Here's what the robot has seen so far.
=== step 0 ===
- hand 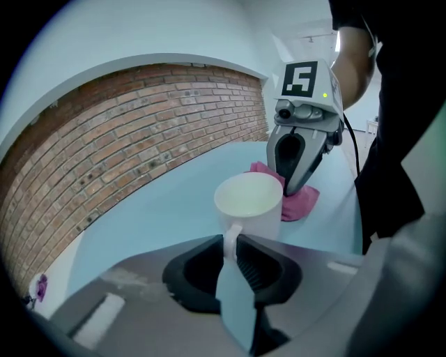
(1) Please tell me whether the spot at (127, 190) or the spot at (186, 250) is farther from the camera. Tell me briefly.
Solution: The spot at (127, 190) sits farther back.
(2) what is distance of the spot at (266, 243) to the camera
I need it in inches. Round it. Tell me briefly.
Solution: That's 3 inches.
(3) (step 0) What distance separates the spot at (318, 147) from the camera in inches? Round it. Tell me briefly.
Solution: I'd say 4 inches.
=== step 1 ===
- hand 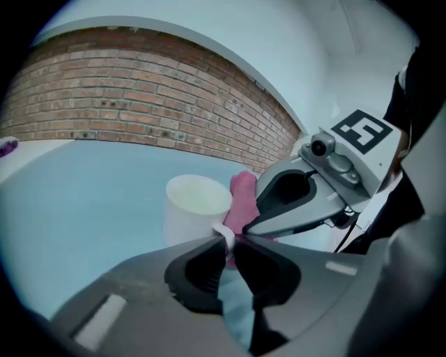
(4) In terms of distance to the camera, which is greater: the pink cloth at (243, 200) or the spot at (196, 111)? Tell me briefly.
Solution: I'd go with the spot at (196, 111).
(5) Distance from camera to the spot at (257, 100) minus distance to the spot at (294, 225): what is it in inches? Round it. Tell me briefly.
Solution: By about 24 inches.
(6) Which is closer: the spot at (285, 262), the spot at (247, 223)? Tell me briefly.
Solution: Pretty sure it's the spot at (285, 262).
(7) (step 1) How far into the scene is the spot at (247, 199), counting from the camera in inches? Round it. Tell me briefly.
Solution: The spot at (247, 199) sits about 4 inches away.
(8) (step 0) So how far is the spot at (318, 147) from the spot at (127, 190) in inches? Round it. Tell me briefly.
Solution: About 29 inches apart.
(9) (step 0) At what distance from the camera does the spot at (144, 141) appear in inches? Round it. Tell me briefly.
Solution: That's 18 inches.
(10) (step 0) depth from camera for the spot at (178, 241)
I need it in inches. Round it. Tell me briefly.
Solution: Close to 7 inches.
